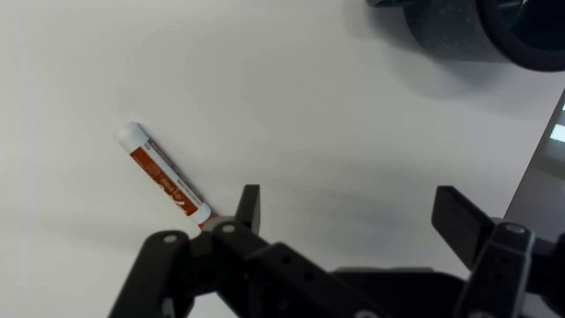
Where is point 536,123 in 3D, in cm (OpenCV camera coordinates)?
(21.1, -3.1, 27.2)

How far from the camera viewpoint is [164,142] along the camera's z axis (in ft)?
0.825

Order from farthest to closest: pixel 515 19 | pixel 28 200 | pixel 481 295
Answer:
pixel 28 200, pixel 515 19, pixel 481 295

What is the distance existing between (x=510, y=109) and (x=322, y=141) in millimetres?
156

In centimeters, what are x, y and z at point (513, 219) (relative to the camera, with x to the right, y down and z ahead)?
(21.3, 5.5, 30.2)

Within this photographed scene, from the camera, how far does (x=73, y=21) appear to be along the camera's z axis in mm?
219

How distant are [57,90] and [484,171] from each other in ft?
1.136

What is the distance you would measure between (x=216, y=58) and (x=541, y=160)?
28.8 cm

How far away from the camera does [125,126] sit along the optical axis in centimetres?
24.4

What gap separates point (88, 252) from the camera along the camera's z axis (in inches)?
10.83

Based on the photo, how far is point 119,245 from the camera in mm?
276

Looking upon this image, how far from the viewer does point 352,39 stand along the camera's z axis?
0.782ft

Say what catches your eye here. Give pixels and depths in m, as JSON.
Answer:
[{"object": "mug cup", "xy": [459, 32], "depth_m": 0.178}, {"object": "marker", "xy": [165, 174], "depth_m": 0.249}]

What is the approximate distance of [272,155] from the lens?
0.859 feet

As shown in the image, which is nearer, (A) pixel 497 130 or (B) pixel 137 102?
(B) pixel 137 102

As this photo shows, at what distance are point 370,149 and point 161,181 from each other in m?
0.168

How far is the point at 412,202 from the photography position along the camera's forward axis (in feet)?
0.941

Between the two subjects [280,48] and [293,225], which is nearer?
[280,48]
